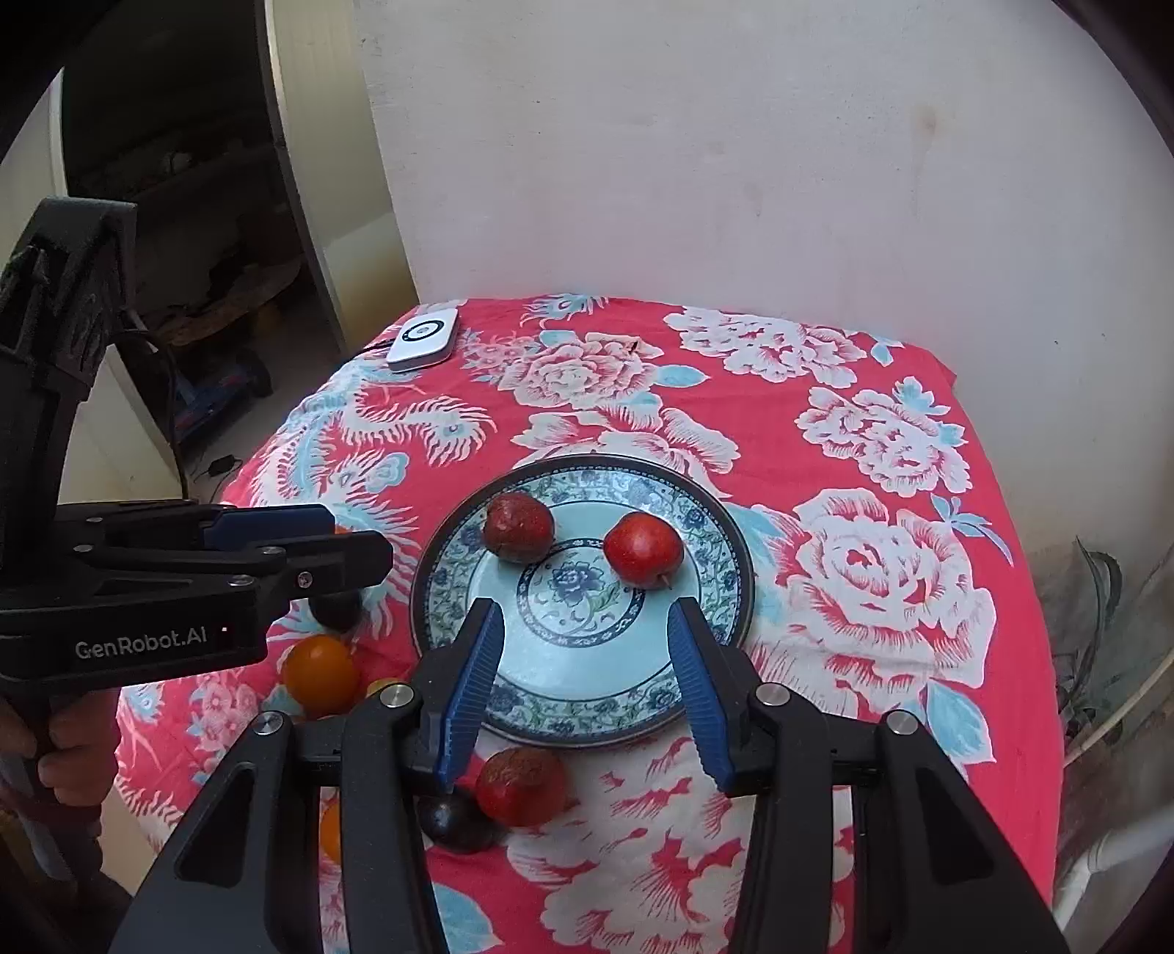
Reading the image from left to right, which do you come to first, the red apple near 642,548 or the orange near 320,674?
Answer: The orange
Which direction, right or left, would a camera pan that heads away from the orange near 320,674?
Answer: Right
